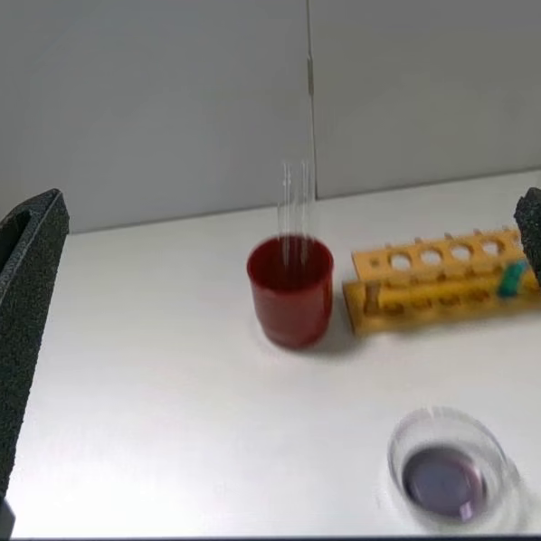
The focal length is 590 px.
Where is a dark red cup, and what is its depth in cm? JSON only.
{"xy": [298, 311], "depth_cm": 54.0}
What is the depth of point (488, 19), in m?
0.610
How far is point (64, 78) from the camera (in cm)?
62.7
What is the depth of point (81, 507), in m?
0.497
